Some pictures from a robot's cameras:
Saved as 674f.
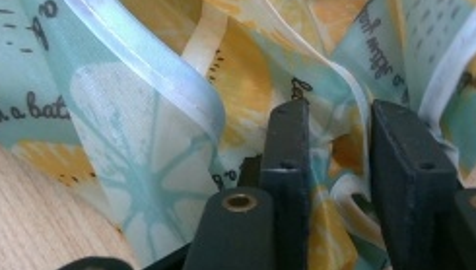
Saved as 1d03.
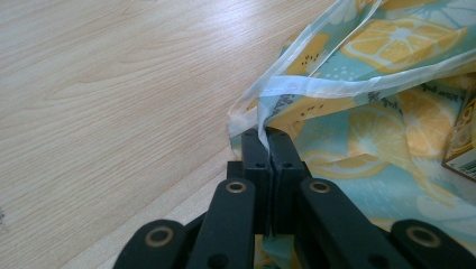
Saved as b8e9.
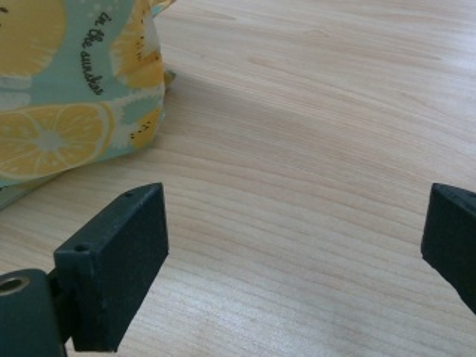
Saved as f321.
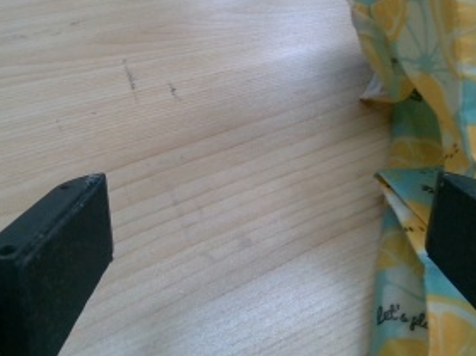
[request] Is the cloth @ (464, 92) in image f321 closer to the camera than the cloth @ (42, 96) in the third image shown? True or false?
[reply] True.
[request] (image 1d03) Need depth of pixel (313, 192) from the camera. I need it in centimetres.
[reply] 7.0 cm.
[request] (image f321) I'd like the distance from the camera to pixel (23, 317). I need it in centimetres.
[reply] 6.1 cm.
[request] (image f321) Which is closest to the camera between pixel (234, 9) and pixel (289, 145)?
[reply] Pixel (289, 145).
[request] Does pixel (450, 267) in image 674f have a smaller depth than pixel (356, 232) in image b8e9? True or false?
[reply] True.
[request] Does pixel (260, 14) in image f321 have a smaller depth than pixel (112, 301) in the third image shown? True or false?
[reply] False.
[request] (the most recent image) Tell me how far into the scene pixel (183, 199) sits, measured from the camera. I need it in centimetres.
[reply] 16.7 cm.
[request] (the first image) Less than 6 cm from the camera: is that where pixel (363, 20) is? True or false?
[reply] False.
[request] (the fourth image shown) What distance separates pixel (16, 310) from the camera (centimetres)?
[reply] 6.1 cm.
